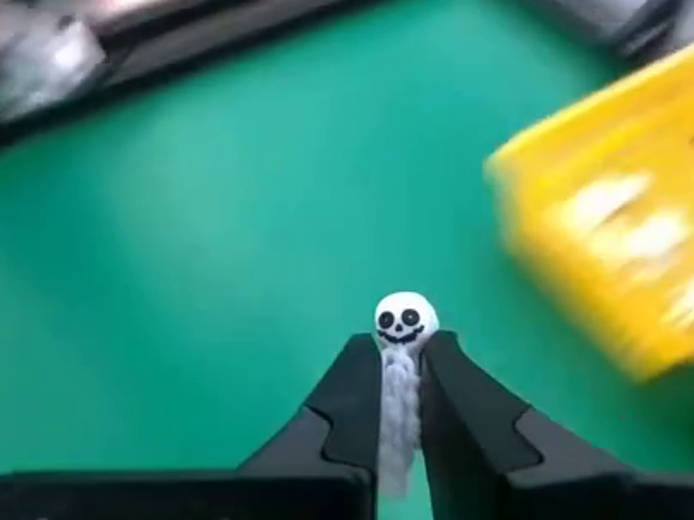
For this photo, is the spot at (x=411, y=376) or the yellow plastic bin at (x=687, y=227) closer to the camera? The spot at (x=411, y=376)
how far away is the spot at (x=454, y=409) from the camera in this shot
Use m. 0.078 metres
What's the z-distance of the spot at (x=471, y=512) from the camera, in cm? 7.5 centimetres
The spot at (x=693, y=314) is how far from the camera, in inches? 9.5 inches
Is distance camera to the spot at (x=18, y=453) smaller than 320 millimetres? Yes
